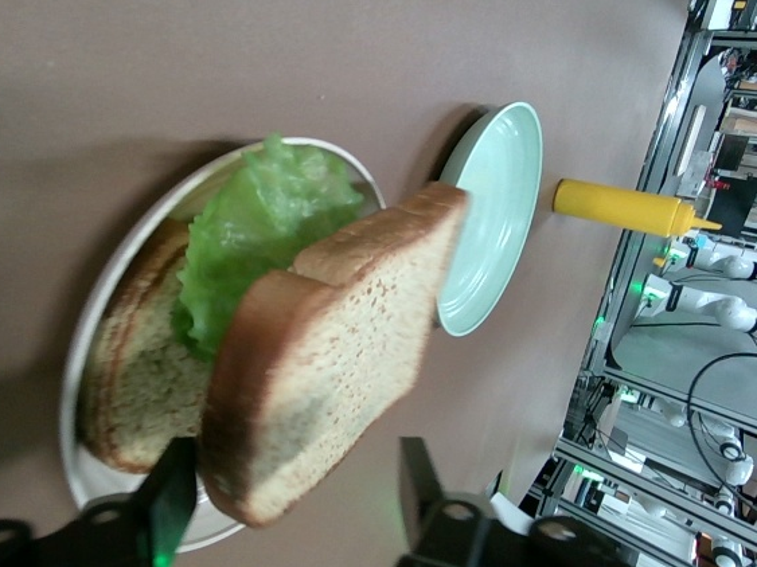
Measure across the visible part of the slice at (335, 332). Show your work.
True span ≈ 14.4 cm
Edges: (200, 473), (466, 197)
Span in the image = √((466 − 200)² + (473 − 197)²) = 383 px
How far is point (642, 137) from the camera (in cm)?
111.6
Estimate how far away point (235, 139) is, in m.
0.224
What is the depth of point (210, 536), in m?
0.250
